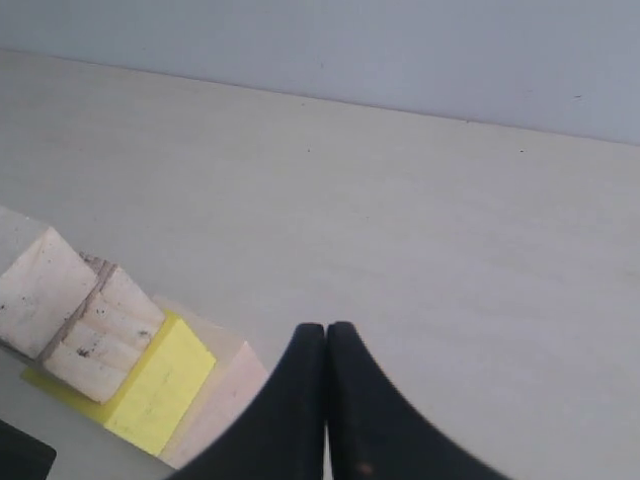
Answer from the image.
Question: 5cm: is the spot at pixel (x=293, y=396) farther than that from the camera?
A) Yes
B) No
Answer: A

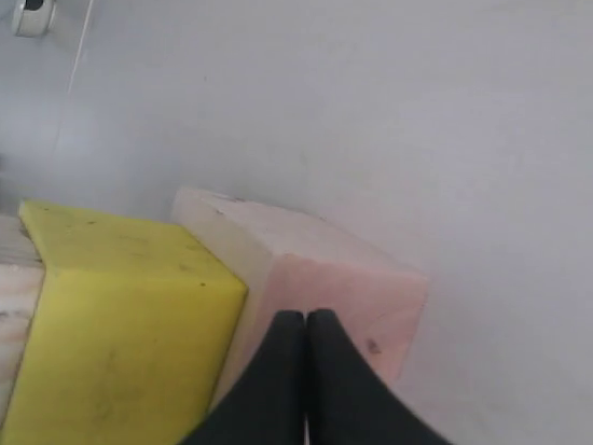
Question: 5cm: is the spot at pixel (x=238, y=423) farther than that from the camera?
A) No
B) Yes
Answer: B

